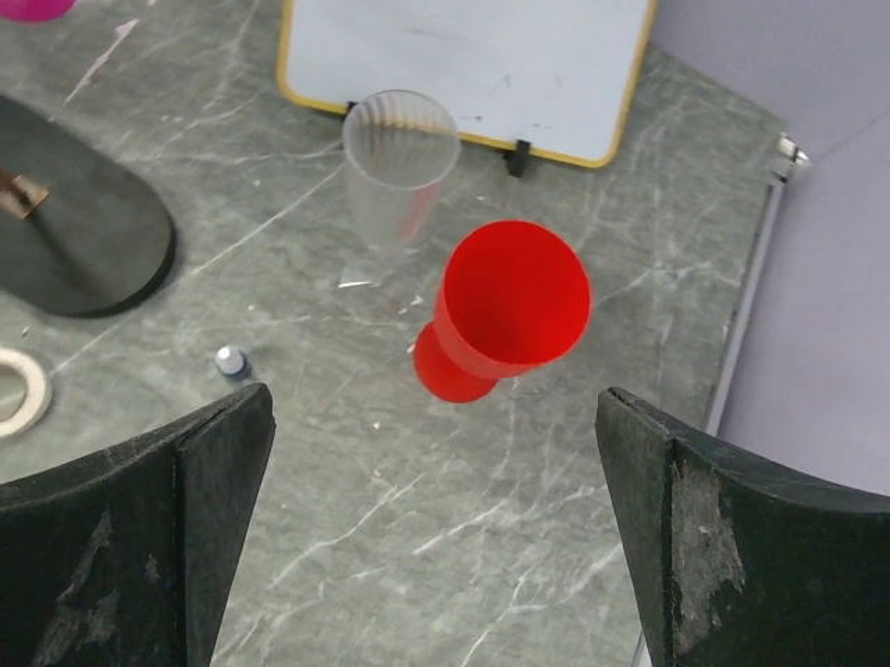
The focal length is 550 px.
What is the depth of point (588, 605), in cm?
42.2
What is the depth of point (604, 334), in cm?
48.5
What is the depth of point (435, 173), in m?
0.281
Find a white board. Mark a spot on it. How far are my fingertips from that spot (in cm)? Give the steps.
Where the fingertips would meet: pixel (444, 391), depth: about 14.9 cm
White board: pixel (538, 72), depth: about 46.7 cm
Ahead = object depth - fingertip depth = 46.7 - 14.9 = 31.8 cm
Right of the fingertips: about 7.5 cm
Down from the fingertips: about -23.7 cm
Total distance = sqrt(ahead^2 + right^2 + down^2) = sqrt(31.8^2 + 7.5^2 + (-23.7)^2) = 40.4 cm
